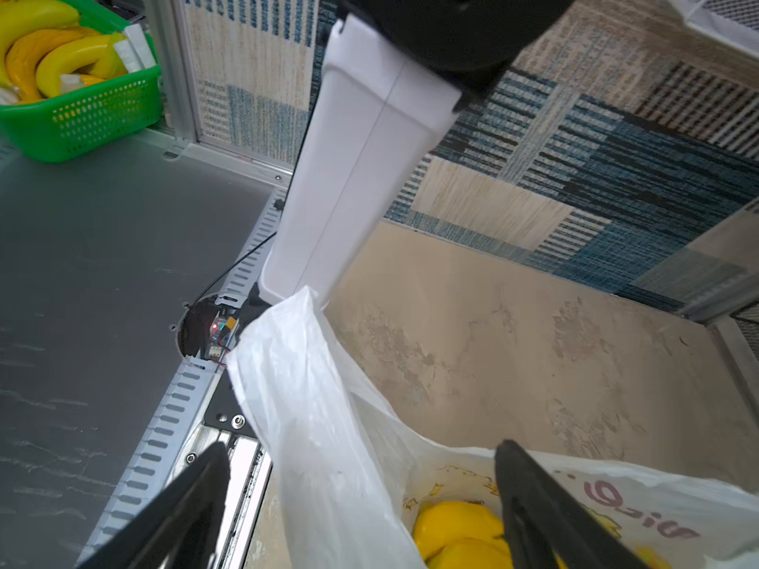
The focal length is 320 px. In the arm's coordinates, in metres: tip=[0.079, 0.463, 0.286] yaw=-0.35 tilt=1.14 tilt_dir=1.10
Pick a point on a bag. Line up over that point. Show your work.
Bag: at (686, 522)
Where the gripper would land: (294, 522)
Error right in the picture ≈ 0.239 m
Error up in the picture ≈ -0.004 m
Picture right, in the arm's axes = (cos(yaw), sin(yaw)) = (cos(-0.35), sin(-0.35)) = (0.939, -0.343)
Picture up, in the arm's axes = (-sin(yaw), cos(yaw)) = (0.343, 0.939)
Move = error right × picture right + error up × picture up = 0.239 × (0.939, -0.343) + (-0.004) × (0.343, 0.939) = (0.223, -0.086) m
New position = tip + move = (0.079, 0.463) + (0.223, -0.086) = (0.302, 0.377) m
Distance to move = √(0.223² + (-0.086)²) = 0.239 m
Already lined up (within 0.02 m)? 0.239 ≥ 0.02, so no
